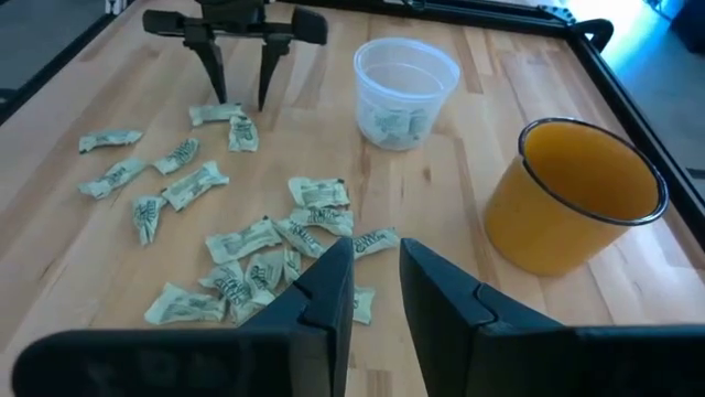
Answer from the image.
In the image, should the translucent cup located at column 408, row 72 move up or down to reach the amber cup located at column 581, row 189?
down

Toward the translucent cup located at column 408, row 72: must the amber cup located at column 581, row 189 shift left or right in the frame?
left

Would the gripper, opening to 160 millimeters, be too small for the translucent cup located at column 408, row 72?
no

